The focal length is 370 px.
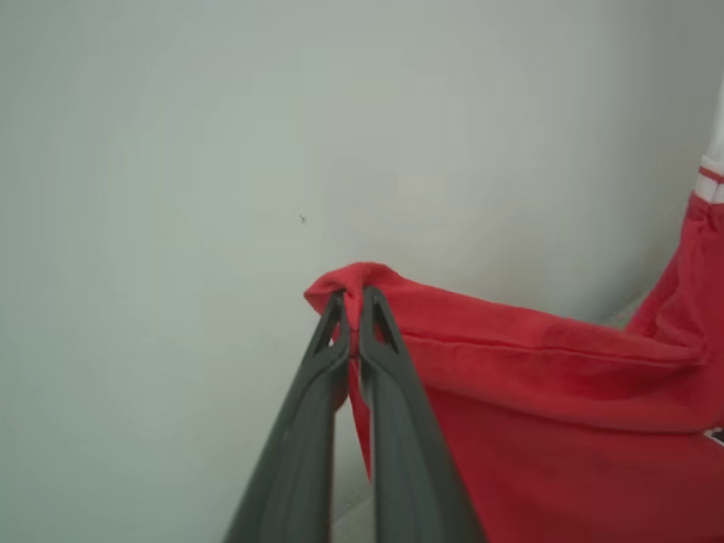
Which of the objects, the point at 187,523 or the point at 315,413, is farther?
the point at 187,523

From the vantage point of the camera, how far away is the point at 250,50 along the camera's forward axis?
0.968 feet

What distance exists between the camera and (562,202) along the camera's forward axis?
47.5 cm

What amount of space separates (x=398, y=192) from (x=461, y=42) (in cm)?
16.3

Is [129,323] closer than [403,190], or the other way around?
[129,323]

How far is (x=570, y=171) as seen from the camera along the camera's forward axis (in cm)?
46.6

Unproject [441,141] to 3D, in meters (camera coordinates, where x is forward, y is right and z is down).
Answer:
(0.384, 0.082, -0.135)

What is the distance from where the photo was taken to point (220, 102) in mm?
296

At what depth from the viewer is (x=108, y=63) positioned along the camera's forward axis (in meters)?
0.265

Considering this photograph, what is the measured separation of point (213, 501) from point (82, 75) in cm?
41.0

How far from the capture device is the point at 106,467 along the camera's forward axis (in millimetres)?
326

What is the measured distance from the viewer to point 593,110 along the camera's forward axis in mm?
454

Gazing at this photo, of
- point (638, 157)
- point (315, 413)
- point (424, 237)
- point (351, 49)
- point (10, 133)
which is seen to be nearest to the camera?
point (315, 413)

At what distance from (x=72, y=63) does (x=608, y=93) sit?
0.562m

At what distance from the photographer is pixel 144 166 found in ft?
0.937

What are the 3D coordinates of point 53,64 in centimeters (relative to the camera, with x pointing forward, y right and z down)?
(25.4, -22.9, -15.4)

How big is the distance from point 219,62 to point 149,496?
0.402 m

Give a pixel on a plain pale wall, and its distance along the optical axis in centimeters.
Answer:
[94, 188], 27.6 centimeters
